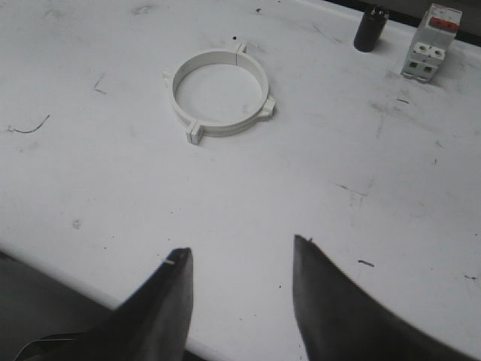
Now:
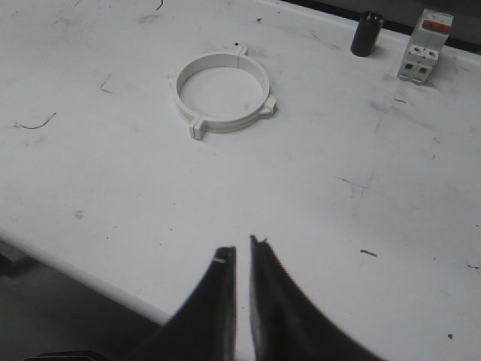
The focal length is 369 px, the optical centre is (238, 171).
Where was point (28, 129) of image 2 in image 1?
[21, 133]
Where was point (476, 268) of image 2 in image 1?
[473, 278]
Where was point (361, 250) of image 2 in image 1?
[358, 261]
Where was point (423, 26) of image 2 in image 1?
[430, 24]
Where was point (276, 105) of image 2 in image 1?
[275, 107]
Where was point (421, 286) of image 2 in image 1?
[417, 298]
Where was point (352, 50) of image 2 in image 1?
[355, 45]
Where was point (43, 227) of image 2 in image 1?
[40, 238]
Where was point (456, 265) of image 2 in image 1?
[453, 276]
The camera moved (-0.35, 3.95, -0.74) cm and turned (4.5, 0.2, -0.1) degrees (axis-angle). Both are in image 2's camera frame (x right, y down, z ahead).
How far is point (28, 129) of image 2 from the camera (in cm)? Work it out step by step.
Match in image 1: (21, 133)
Lens distortion: small
Without the rotation = (21, 133) rotated by (-4.5, -0.2, 0.1) degrees = (20, 162)
Parallax in y = 162 − 129 = 33 px
Pixels from centre = 162 − 171 = -9 px
Depth = (focal length × move down − pixels from centre × move ahead) / parallax = (369 × 3.95 − (-9) × (-0.74)) / 33 = (1457.55 − 6.66) / 33 = 1450.89 / 33 = 44.0 cm
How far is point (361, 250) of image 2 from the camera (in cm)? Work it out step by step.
Match in image 1: (358, 261)
Lens distortion: small
Without the rotation = (358, 261) rotated by (-4.5, -0.2, 0.1) degrees = (359, 292)
Parallax in y = 292 − 250 = 42 px
Pixels from centre = 292 − 171 = 121 px
Depth = (focal length × move down − pixels from centre × move ahead) / parallax = (369 × 3.95 − 121 × (-0.74)) / 42 = (1457.55 − (-89.54)) / 42 = 1547.09 / 42 = 36.8 cm
